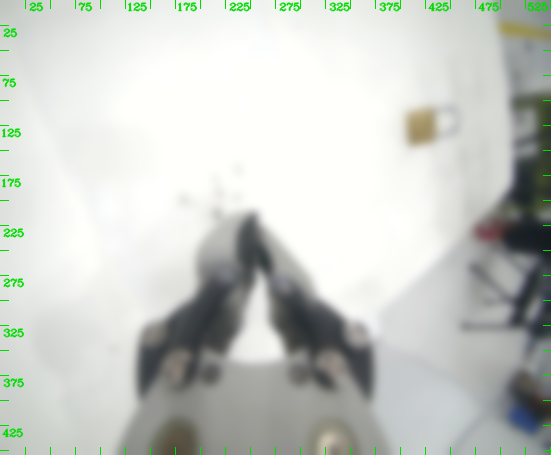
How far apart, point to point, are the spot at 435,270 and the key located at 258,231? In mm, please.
1923 millimeters
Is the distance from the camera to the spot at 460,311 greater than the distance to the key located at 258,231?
yep
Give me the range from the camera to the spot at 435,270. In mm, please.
1490 millimeters
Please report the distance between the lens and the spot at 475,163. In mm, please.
361 millimeters
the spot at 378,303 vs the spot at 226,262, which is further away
the spot at 378,303
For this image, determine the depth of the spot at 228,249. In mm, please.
103 millimeters
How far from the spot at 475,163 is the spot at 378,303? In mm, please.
332 millimeters
